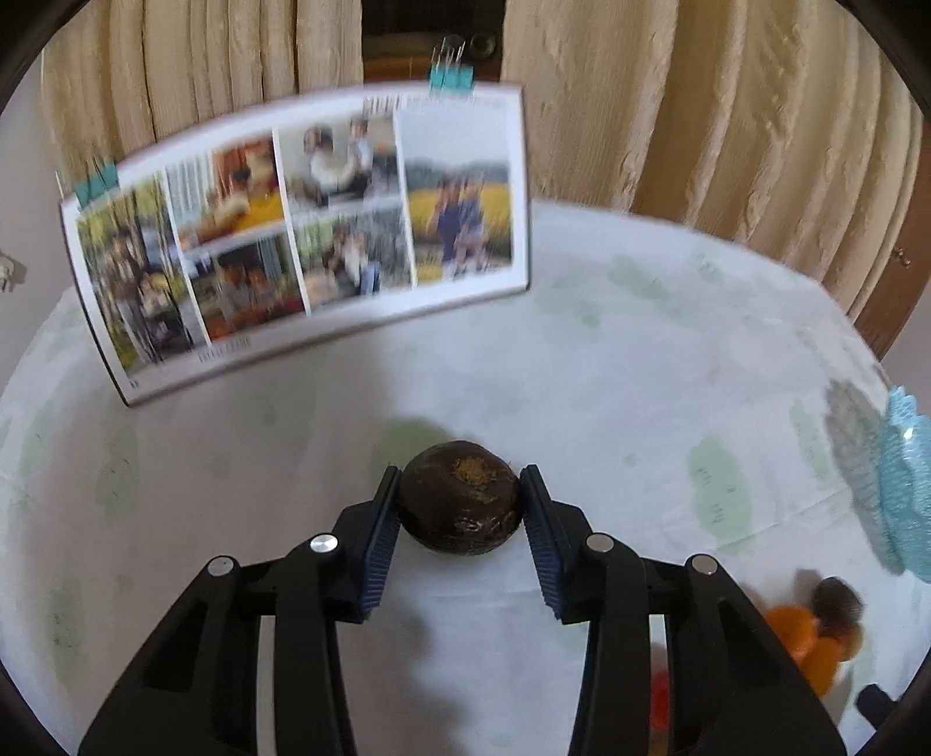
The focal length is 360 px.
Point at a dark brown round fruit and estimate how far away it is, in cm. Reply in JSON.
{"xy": [460, 505], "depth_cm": 10.0}
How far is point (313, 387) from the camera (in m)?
0.182
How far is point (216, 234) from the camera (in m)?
0.146
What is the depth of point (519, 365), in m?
0.200
